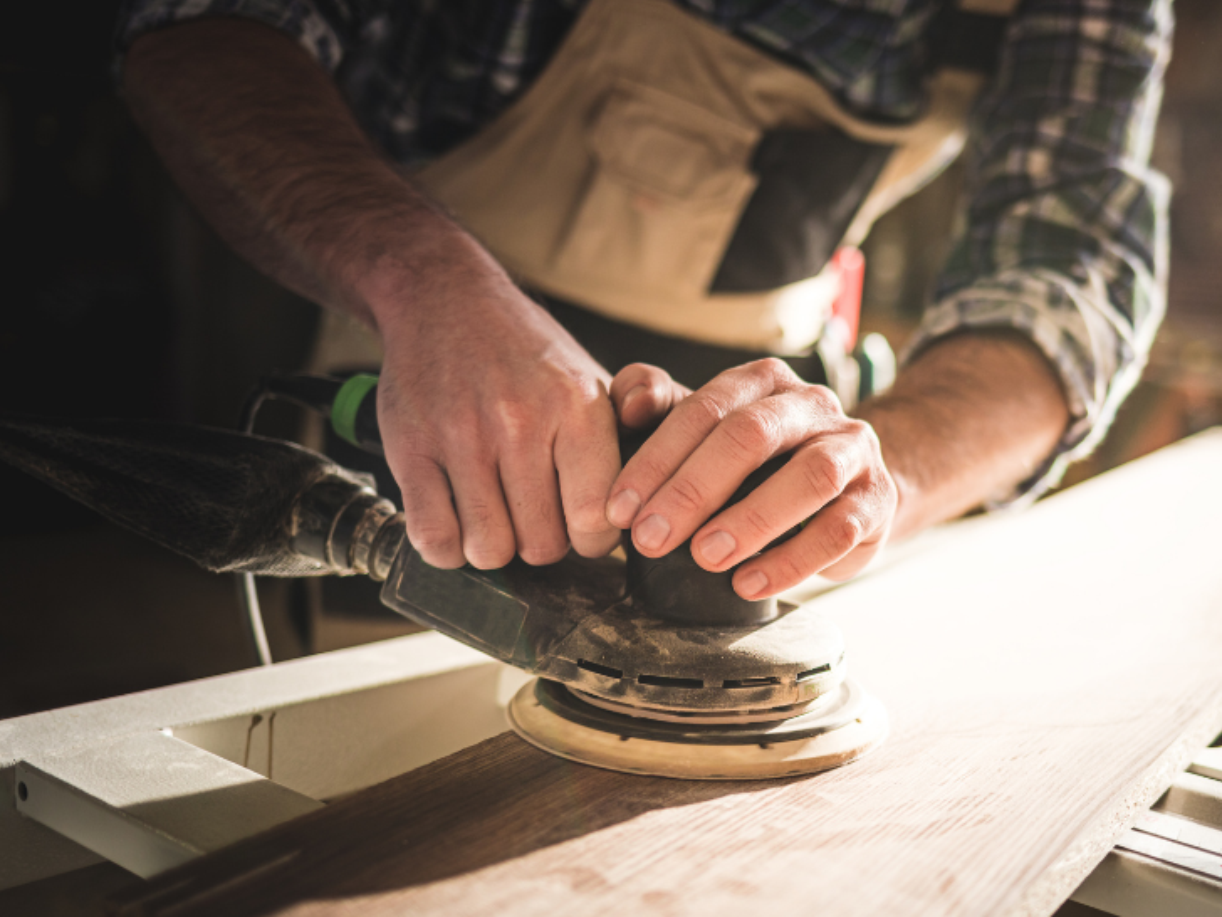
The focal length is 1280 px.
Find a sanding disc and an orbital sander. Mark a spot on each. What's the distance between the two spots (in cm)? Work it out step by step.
Sanding disc: at (700, 739), depth ~ 49.2 cm
Orbital sander: at (544, 622), depth ~ 50.3 cm
Offset in the image plane ~ 7.6 cm
Depth offset = 50.3 - 49.2 = 1.1 cm
Distance = sqrt(offset in the image plane**2 + depth offset**2) = sqrt(7.6**2 + 1.1**2) = 7.7 cm
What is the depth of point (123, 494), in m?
0.537
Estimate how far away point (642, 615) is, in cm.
50.7
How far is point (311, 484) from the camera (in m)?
0.540
